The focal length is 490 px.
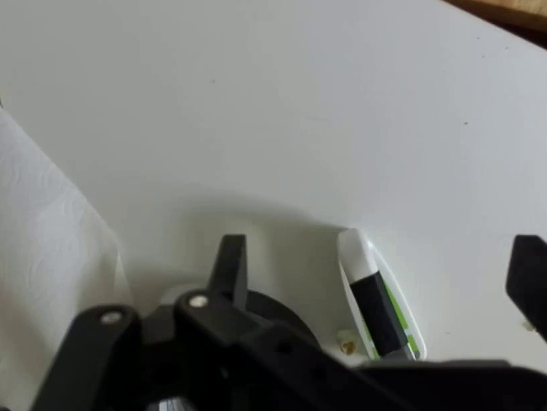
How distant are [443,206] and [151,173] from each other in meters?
0.218

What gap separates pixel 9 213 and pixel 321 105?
24.6 cm

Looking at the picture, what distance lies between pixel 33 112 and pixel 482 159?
342mm

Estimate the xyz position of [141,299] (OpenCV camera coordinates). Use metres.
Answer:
(-0.103, 0.073, 0.384)

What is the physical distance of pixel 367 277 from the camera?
0.964ft

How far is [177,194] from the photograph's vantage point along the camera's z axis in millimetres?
375

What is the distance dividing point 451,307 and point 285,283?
12.2cm

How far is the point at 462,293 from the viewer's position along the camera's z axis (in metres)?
0.350

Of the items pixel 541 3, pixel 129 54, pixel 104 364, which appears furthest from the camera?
pixel 129 54

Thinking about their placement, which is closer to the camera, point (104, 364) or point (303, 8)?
point (104, 364)

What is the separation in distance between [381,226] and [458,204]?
57mm

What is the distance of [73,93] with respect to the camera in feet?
1.253

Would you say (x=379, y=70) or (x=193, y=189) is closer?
(x=379, y=70)

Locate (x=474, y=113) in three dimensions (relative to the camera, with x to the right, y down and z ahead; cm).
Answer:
(14.1, -6.4, 34.1)

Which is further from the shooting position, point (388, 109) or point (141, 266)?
point (141, 266)

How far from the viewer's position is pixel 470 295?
0.350 meters

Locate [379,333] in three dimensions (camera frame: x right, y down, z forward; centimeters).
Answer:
(6.4, 7.7, 29.5)

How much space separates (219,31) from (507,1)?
205mm

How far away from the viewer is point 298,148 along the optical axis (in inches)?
14.17

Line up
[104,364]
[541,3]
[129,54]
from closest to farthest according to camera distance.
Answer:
[104,364]
[541,3]
[129,54]

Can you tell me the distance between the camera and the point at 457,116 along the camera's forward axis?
0.343 metres

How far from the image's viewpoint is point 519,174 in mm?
340

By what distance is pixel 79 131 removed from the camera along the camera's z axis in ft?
1.257
